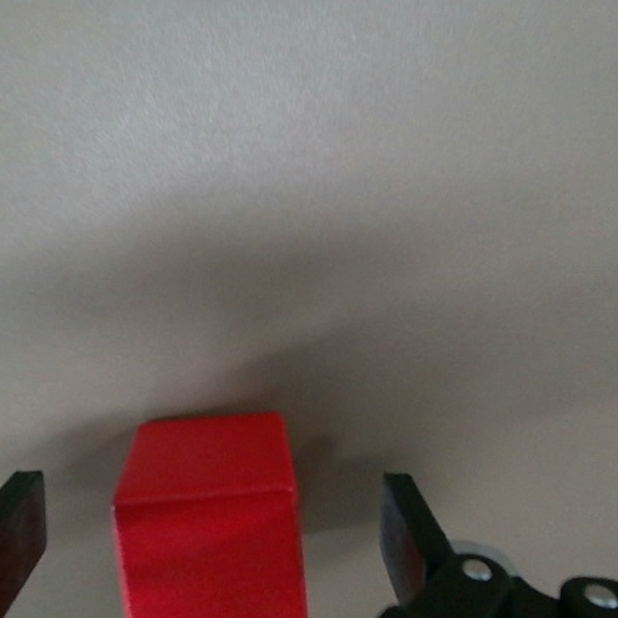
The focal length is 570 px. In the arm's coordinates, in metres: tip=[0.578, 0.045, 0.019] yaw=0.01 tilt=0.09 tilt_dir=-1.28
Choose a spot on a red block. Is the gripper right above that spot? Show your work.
Red block: pixel (208, 544)
Spot straight below the gripper: (215, 486)
Error right in the picture ≈ -0.001 m
Error up in the picture ≈ -0.006 m
Picture right, in the arm's axes = (cos(yaw), sin(yaw)) = (cos(0.01), sin(0.01)) = (1.000, 0.010)
Picture up, in the arm's axes = (-sin(yaw), cos(yaw)) = (-0.010, 1.000)
Move = error right · picture right + error up · picture up = -0.001 · (1.000, 0.010) + (-0.006) · (-0.010, 1.000) = (-0.001, -0.006) m
Target = tip + move = (0.578, 0.045) + (-0.001, -0.006) = (0.577, 0.039) m
Length of the move = √((-0.001)² + (-0.006)²) = 0.006 m
Lined up (within 0.02 m)? 0.006 < 0.02, so yes
